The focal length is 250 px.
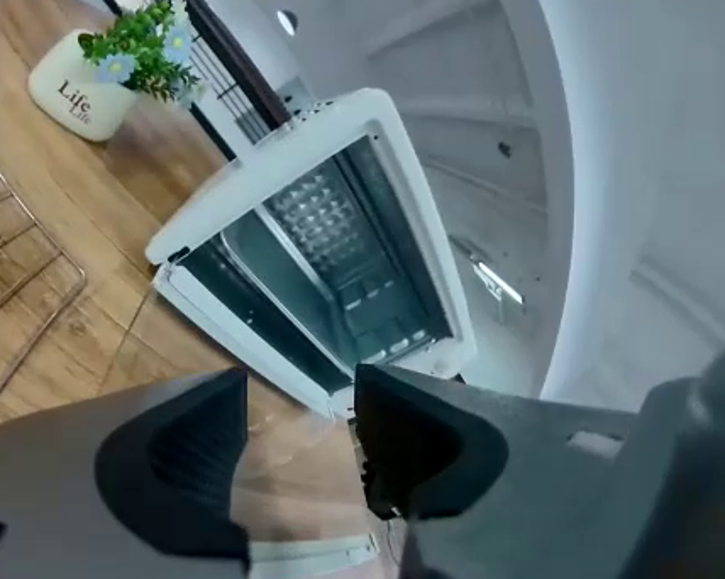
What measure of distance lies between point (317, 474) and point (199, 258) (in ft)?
1.06

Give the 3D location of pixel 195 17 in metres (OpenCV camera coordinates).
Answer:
(-0.448, -0.785, 0.377)

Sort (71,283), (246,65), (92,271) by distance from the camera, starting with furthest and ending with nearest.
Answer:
(246,65) → (92,271) → (71,283)

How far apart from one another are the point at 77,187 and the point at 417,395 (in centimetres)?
30.7

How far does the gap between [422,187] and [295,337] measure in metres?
0.28

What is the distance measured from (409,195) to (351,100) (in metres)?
0.10

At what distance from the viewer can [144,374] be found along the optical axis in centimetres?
15.8

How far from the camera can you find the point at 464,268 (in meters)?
5.62

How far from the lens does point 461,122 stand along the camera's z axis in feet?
10.87

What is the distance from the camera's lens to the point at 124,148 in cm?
21.0

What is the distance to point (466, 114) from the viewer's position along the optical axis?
311.3 cm

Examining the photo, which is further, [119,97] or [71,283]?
[119,97]

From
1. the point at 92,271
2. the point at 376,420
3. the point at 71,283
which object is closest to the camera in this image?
the point at 376,420

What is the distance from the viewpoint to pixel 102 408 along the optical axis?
45mm

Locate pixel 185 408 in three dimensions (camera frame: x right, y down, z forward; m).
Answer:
(-0.045, 0.035, 0.057)

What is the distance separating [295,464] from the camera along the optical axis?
0.29m

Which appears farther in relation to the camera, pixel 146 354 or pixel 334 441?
pixel 334 441

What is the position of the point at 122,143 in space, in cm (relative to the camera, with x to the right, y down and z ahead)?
(-31.4, -18.6, 20.8)

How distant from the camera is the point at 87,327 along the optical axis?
121 mm

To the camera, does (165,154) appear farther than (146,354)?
Yes

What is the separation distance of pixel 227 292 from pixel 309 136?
195mm

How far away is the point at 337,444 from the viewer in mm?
430

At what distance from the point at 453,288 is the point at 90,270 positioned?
0.36m
